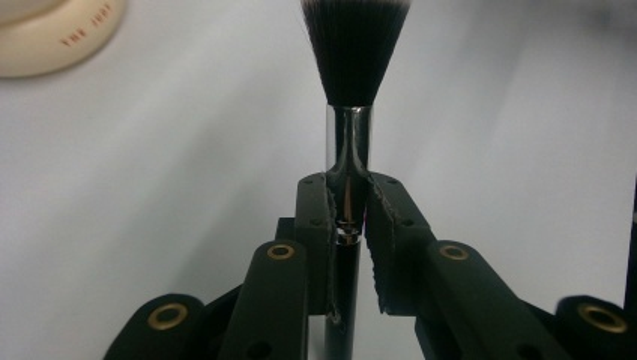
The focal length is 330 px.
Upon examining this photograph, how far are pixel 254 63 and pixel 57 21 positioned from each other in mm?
95

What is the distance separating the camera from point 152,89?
0.593 ft

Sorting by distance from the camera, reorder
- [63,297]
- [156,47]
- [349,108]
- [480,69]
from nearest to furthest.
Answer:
[349,108]
[63,297]
[156,47]
[480,69]

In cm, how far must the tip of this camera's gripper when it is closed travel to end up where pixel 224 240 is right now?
7.6

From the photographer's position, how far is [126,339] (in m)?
0.049

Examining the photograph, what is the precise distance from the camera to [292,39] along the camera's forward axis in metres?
0.205

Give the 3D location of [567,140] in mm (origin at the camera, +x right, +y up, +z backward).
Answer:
(162, 26, -210)

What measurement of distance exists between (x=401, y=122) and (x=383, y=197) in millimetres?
122

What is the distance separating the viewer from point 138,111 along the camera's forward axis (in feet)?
0.575

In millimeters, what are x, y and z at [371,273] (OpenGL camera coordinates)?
(27, -47, -164)

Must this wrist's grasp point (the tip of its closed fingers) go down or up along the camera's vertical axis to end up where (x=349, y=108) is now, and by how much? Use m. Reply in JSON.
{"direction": "up", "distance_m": 0.026}

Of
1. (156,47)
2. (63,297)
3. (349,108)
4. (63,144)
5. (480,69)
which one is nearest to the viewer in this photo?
(349,108)

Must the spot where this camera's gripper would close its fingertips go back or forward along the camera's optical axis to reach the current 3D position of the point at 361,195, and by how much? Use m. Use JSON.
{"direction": "back", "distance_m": 0.021}

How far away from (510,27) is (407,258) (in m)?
0.241

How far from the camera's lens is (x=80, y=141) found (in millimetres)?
166

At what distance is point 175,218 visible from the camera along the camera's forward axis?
16.0 cm

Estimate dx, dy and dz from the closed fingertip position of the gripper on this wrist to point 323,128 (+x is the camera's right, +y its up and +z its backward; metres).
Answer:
(-0.007, 0.037, -0.075)

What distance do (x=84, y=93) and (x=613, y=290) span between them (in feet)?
1.019

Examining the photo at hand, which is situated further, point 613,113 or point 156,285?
point 613,113

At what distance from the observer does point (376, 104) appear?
0.651 ft

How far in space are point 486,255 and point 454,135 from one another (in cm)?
7.3

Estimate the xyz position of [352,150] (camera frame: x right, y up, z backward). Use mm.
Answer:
(9, 8, -87)

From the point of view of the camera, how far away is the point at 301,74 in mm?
198

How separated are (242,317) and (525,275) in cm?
18.0

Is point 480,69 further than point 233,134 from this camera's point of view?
Yes

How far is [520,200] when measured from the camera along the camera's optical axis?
0.628ft

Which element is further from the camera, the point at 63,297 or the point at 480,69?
the point at 480,69
